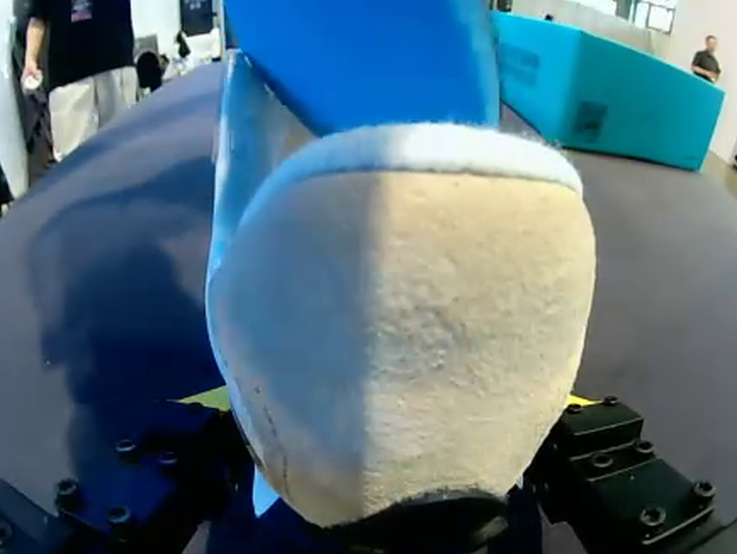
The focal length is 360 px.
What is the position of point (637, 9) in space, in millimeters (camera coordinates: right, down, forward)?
(4828, -4750, 3638)

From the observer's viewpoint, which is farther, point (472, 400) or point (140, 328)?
point (140, 328)

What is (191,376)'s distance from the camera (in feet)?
0.47

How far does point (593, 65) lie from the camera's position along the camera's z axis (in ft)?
0.90

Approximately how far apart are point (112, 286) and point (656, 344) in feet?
1.07

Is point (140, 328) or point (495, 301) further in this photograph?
point (140, 328)

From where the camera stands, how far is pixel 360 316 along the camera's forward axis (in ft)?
0.16

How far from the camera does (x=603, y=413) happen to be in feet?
0.24

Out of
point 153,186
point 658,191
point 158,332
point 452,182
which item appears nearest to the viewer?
point 452,182

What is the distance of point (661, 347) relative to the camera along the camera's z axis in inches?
5.93

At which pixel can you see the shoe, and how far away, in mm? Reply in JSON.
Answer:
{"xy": [396, 325], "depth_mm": 49}

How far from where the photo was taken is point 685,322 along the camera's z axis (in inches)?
6.38

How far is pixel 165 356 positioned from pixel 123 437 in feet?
0.15

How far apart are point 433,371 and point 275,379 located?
2.6cm

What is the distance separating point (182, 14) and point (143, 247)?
15.280 feet

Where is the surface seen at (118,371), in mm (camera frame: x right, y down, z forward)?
(-124, 49, 141)

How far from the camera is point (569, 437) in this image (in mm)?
69

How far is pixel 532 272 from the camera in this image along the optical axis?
1.94 inches
